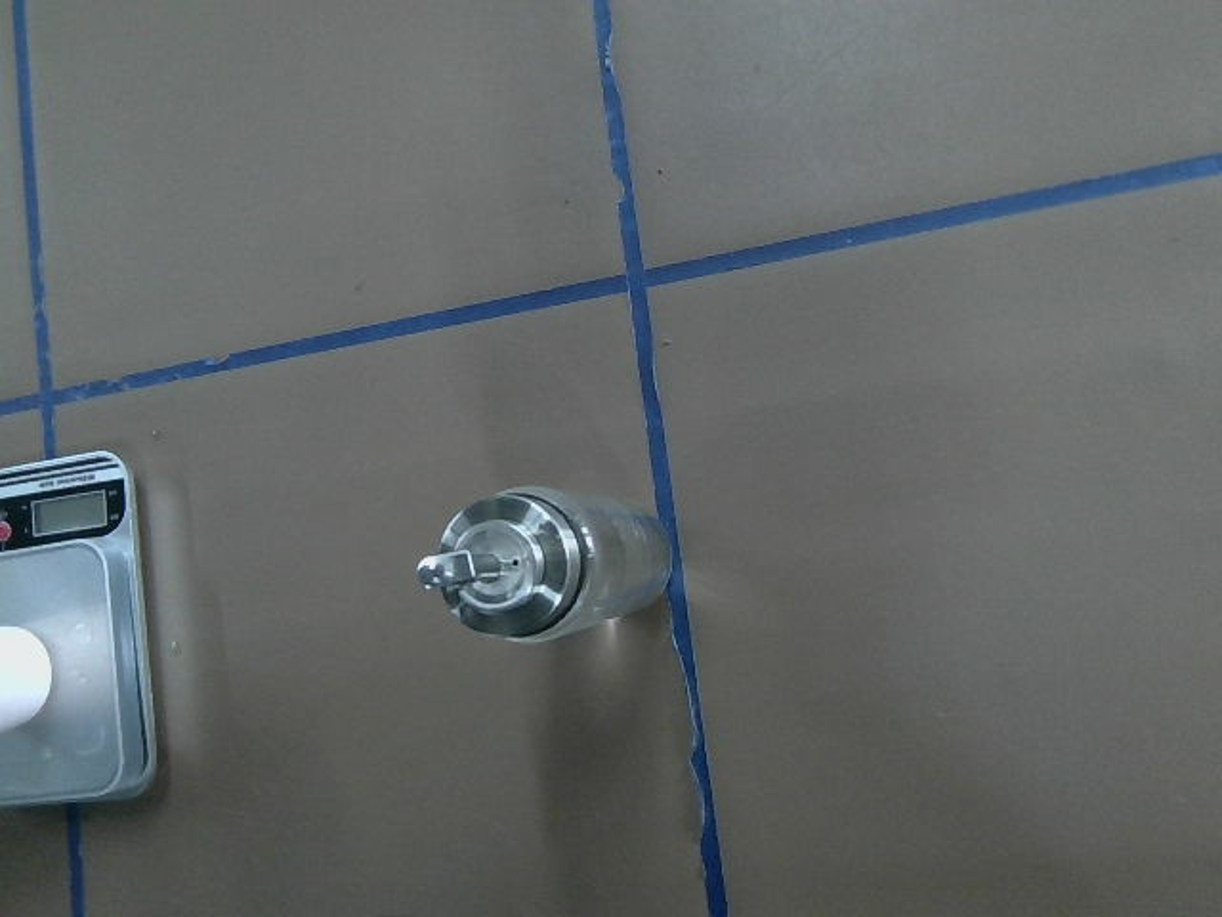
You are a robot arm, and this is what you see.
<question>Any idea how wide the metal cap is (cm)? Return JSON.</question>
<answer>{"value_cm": 5.2}</answer>
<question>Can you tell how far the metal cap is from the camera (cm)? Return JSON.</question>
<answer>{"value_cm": 30.9}</answer>
